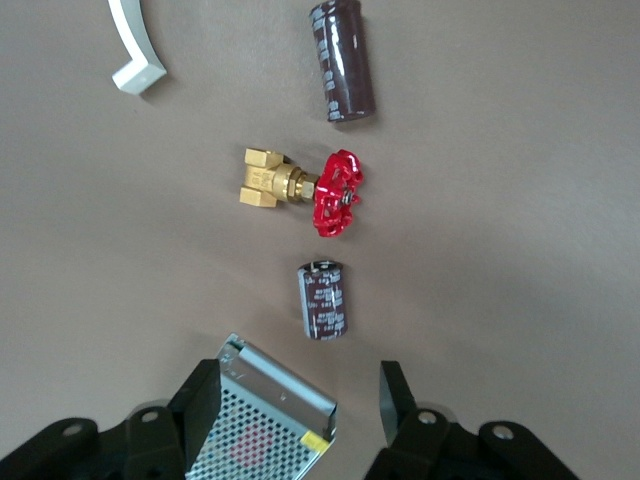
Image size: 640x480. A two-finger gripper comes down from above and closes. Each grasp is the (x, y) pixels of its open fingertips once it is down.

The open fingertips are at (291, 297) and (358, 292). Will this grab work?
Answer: Yes

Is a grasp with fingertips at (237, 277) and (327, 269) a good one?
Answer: No

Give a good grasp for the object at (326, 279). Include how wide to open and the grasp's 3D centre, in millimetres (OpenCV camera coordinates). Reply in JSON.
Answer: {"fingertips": [[288, 296], [360, 292]], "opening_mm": 50, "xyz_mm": [1, 35, 269]}

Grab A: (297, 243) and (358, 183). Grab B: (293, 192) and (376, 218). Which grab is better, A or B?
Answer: B

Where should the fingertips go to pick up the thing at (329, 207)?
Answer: [[302, 184], [371, 200]]

